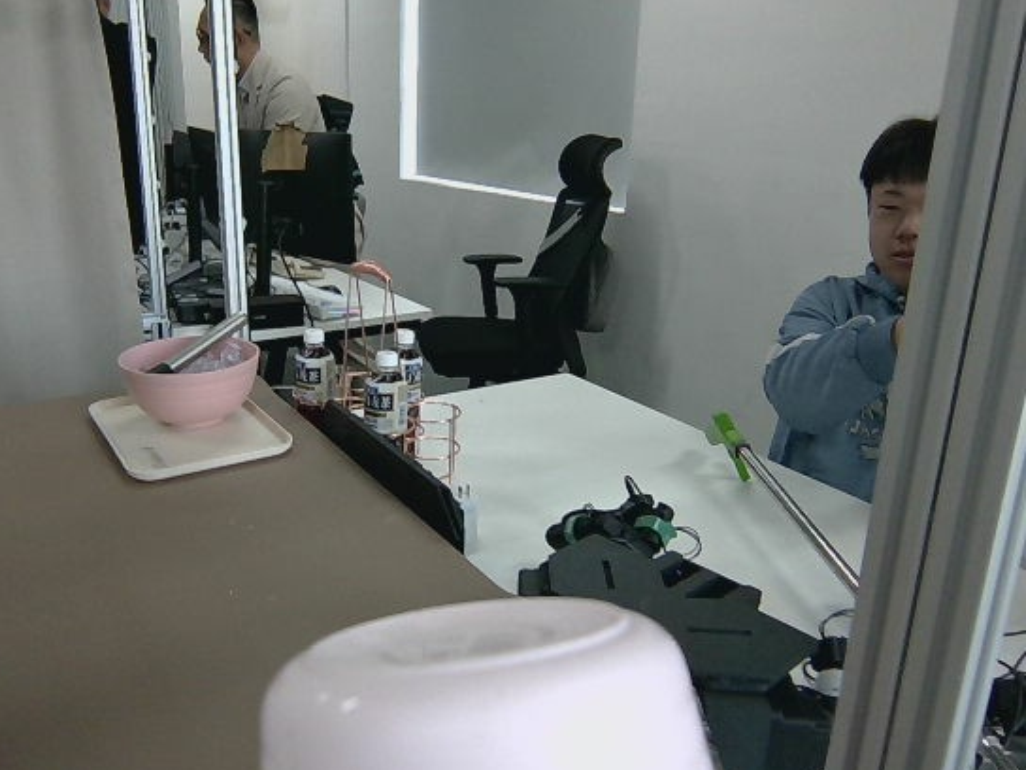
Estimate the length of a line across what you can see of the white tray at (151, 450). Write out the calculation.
True span ≈ 25.4 cm
Edge pixels: (106, 438), (290, 441)
Span in the image = √((290 − 106)² + (441 − 438)²) = 184 px
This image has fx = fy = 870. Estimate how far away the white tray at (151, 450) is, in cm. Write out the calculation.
Distance = focal length × true span / span in the image = 870 × 25.4 / 184 = 120.1 cm
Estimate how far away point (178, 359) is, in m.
1.265
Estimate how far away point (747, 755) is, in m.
0.687
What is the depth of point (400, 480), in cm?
104.2
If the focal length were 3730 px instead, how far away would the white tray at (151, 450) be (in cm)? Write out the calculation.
Distance = focal length × true span / span in the image = 3730 × 25.4 / 184 = 514.9 cm
